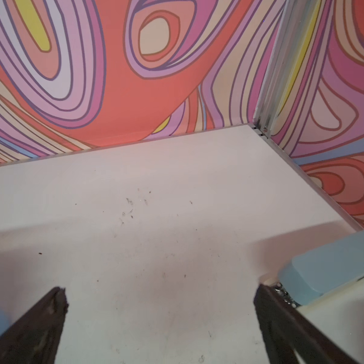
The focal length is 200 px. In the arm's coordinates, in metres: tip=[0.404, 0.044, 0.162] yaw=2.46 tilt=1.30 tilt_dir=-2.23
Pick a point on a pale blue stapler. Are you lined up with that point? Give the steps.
Pale blue stapler: at (341, 267)
Going straight down, the gripper lands at: (164, 361)
Gap right in the picture ≈ 0.170 m
Gap up in the picture ≈ 0.053 m
Picture right, in the arm's axes = (cos(yaw), sin(yaw)) = (cos(2.46), sin(2.46)) = (-0.777, 0.630)
Picture up, in the arm's axes = (-sin(yaw), cos(yaw)) = (-0.630, -0.777)
Move = gap right × picture right + gap up × picture up = 0.170 × (-0.777, 0.630) + 0.053 × (-0.630, -0.777) = (-0.165, 0.066) m
Goal = tip + move = (0.404, 0.044) + (-0.165, 0.066) = (0.239, 0.110) m
Length of the move = √((-0.165)² + 0.066²) = 0.178 m
Lined up (within 0.02 m)? 0.178 ≥ 0.02, so no
